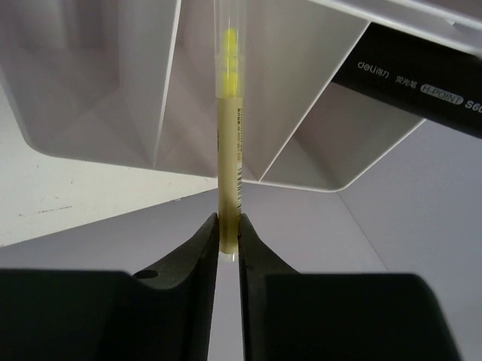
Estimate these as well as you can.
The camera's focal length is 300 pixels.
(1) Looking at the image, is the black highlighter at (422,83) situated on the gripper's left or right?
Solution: I'd say right.
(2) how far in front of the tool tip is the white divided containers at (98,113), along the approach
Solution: It's 4cm.
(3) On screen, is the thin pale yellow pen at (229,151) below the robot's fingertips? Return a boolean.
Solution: False.
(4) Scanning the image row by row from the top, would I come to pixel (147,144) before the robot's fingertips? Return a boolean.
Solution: True.
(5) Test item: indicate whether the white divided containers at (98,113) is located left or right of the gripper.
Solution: Left for the white divided containers at (98,113).
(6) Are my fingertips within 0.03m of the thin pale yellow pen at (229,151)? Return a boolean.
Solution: false
